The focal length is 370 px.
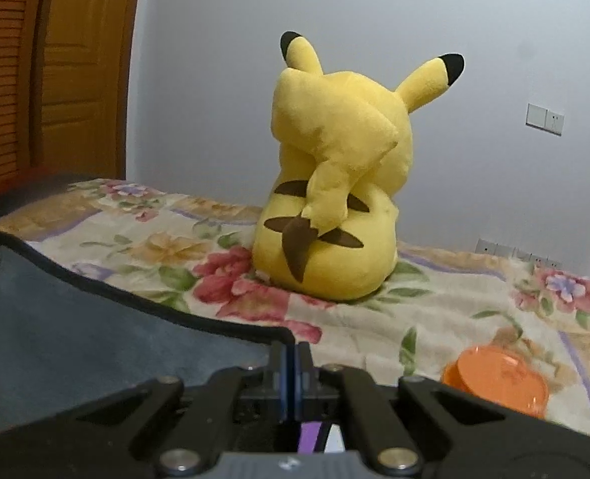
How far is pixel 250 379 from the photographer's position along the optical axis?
9.4 cm

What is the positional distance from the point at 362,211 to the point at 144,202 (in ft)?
1.866

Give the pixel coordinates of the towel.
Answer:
(89,334)

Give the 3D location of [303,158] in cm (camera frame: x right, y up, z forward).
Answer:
(1.2, 12.2, 55.2)

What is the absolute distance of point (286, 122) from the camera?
1.697 ft

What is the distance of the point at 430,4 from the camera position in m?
1.198

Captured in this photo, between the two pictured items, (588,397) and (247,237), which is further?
(247,237)

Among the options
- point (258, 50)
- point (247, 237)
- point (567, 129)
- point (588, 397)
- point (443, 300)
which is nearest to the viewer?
point (588, 397)

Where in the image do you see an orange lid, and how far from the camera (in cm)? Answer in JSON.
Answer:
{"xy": [497, 381], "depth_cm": 19.8}

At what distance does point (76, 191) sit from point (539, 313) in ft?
3.518

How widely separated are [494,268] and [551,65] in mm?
1047

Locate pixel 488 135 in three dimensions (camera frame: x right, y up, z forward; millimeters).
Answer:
(764, 422, 1294)

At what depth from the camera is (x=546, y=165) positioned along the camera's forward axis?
4.066 ft

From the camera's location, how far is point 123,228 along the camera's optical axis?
2.379 ft

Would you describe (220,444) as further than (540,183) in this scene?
No

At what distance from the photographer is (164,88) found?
5.446 ft

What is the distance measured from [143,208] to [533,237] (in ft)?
4.796

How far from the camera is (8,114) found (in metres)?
0.680

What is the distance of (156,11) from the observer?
1.534m
